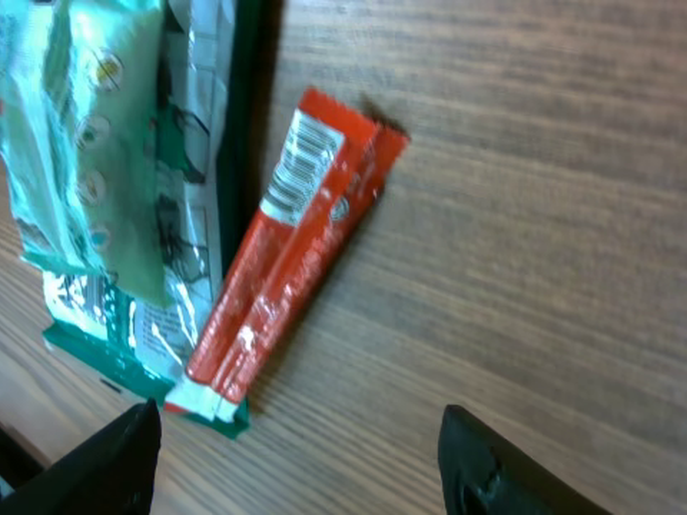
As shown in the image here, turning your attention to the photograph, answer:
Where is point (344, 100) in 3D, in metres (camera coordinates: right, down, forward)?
(0.000, -0.048, 0.143)

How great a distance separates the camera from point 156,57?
0.470ft

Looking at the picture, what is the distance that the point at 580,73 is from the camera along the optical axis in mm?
113

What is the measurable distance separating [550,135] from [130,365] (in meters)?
0.216

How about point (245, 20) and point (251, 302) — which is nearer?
point (245, 20)

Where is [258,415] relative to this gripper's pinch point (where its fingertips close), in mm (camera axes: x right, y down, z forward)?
(-30, 38, 114)

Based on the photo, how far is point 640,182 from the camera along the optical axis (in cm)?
11.4

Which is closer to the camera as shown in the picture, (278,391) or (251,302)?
(251,302)

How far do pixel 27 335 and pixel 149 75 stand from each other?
10.29 inches

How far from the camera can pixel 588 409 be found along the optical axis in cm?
13.6

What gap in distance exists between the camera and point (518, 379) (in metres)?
0.143

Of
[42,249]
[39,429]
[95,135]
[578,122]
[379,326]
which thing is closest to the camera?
[578,122]

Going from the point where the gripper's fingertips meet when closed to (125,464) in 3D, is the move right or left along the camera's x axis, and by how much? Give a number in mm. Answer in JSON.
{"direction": "left", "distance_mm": 27}

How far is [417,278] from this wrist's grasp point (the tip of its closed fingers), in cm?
7.0

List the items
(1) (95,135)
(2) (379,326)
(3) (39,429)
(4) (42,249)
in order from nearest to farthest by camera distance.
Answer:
(1) (95,135)
(2) (379,326)
(4) (42,249)
(3) (39,429)

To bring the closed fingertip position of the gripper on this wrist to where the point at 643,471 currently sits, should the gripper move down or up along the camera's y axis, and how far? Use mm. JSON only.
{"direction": "down", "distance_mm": 24}

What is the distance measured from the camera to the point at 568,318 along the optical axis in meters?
0.131

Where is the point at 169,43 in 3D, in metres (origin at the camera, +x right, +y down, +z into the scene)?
(-0.058, -0.072, 0.150)

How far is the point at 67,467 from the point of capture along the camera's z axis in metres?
0.062

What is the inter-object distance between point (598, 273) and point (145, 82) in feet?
0.475

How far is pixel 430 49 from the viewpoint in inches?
4.99

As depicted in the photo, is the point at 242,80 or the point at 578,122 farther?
the point at 242,80

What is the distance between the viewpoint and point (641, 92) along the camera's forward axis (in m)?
0.109

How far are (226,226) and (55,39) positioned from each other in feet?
0.259

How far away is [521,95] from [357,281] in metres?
0.075

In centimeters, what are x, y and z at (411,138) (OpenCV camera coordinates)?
(1.9, -3.5, 13.7)

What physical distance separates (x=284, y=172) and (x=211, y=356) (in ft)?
0.265
